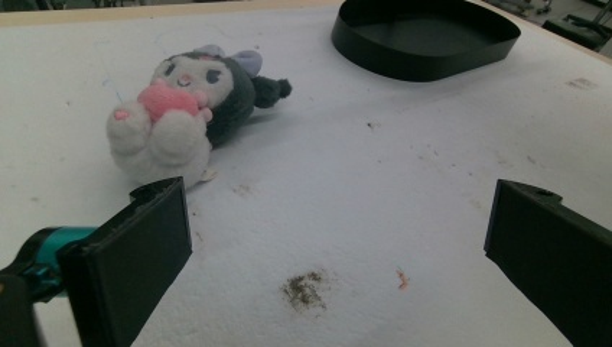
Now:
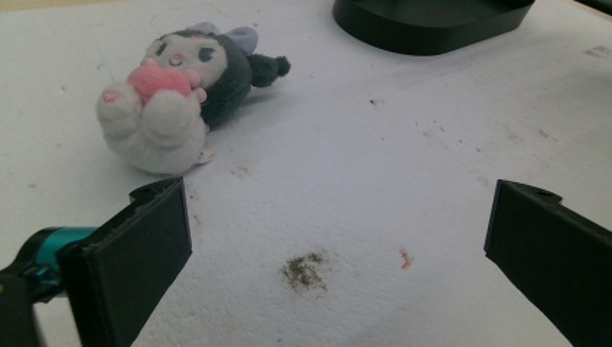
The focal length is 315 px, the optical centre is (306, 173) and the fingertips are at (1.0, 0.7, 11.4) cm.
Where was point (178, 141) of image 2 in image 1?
[185, 159]
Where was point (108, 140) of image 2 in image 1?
[116, 157]
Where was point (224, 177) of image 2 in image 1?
[226, 194]
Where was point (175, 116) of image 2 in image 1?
[183, 135]
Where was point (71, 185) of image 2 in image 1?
[74, 200]
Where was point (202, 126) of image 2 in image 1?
[207, 145]
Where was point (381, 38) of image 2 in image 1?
[377, 64]
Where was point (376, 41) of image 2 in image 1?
[372, 66]
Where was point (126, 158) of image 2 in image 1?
[131, 174]
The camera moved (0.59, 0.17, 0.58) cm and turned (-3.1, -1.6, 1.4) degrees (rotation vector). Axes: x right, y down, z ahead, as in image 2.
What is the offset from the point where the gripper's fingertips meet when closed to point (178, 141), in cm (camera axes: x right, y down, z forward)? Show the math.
In image 1: (185, 159)
Lens distortion: small
With the camera's turn undone = (185, 159) rotated by (3.1, 1.6, -1.4) degrees = (194, 145)
Parallax in x = 194 - 178 = 16 px
Pixels from centre = 194 - 306 = -112 px
Depth = (focal length * move right - pixels from centre * move ahead) / parallax = (315 * 0.59 - (-112) * 0.58) / 16 = (185.85 - (-64.96)) / 16 = 250.81 / 16 = 15.7 cm
Right of the camera = (x - centre x) * depth / focal length = (178 - 306) * 15.7 / 315 = -6.4 cm
Down from the camera = (y - centre y) * depth / focal length = (141 - 173) * 15.7 / 315 = -1.6 cm
Offset = (right, down, depth) - fingertips = (-6.4, -1.6, 15.7) - (1.0, 0.7, 11.4) = (-7.4, -2.3, 4.3) cm
Between the fingers? no
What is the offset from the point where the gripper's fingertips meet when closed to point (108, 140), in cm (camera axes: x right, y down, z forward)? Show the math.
In image 1: (116, 157)
Lens distortion: small
With the camera's turn undone = (116, 157) rotated by (3.1, 1.6, -1.4) degrees = (127, 145)
Parallax in x = 127 - 108 = 19 px
Pixels from centre = 127 - 306 = -179 px
Depth = (focal length * move right - pixels from centre * move ahead) / parallax = (315 * 0.59 - (-179) * 0.58) / 19 = (185.85 - (-103.82)) / 19 = 289.67 / 19 = 15.2 cm
Right of the camera = (x - centre x) * depth / focal length = (108 - 306) * 15.2 / 315 = -9.6 cm
Down from the camera = (y - centre y) * depth / focal length = (140 - 173) * 15.2 / 315 = -1.6 cm
Offset = (right, down, depth) - fingertips = (-9.6, -1.6, 15.2) - (1.0, 0.7, 11.4) = (-10.6, -2.3, 3.8) cm
Between the fingers? no
